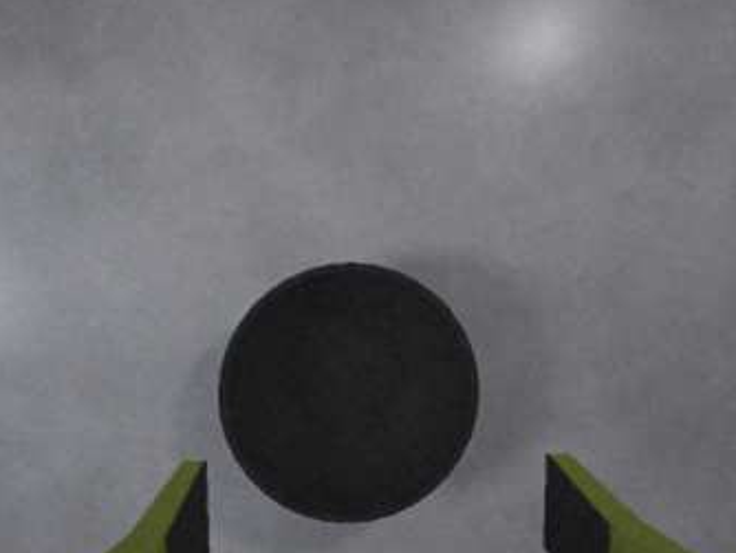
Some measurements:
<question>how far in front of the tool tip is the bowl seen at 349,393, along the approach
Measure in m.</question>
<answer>About 0.110 m.</answer>
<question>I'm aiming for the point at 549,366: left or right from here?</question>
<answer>Easy: right.</answer>
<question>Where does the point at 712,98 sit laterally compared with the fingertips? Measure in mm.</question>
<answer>169 mm to the right.</answer>
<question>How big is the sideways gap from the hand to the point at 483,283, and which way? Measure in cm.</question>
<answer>5.9 cm to the right, roughly.</answer>
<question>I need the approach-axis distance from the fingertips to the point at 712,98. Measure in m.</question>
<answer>Estimated 0.130 m.</answer>
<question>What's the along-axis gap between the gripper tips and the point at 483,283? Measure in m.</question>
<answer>The point at 483,283: 0.120 m.</answer>
